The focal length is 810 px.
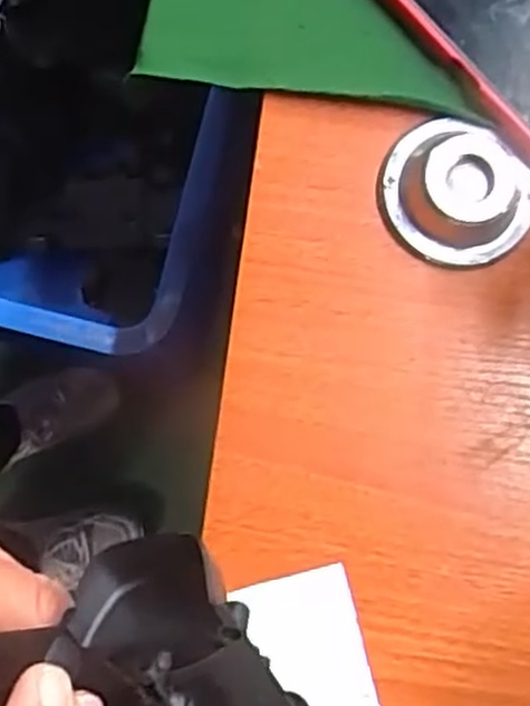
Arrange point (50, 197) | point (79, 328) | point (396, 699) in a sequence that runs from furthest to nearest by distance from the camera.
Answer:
point (50, 197) → point (79, 328) → point (396, 699)

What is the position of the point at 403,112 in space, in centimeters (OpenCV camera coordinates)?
(6.6, -11.6, 37.9)

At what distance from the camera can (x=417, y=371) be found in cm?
37.1

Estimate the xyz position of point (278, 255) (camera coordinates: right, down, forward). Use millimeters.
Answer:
(6, -46, 375)

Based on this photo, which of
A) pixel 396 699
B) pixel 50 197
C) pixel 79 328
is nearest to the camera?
pixel 396 699

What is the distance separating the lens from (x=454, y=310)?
0.38 meters

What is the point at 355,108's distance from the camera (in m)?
0.38

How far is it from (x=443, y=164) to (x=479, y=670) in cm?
21.9

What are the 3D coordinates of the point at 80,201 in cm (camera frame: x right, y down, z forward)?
(-18.3, -15.2, 78.5)

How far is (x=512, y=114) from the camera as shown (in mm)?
367

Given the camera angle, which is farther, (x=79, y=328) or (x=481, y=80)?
(x=79, y=328)

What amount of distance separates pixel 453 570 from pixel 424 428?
6.1 centimetres

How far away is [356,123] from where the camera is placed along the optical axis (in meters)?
0.38

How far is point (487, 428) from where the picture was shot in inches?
14.59

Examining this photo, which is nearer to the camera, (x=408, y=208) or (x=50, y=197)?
(x=408, y=208)

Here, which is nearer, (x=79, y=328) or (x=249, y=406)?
(x=249, y=406)

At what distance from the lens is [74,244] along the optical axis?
2.606 ft

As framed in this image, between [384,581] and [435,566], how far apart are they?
0.077ft

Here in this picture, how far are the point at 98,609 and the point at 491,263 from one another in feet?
0.80

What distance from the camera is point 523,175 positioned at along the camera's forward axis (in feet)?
1.22

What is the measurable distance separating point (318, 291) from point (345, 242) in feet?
0.09

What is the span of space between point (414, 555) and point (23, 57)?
61.1 centimetres

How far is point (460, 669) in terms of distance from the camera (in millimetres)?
360
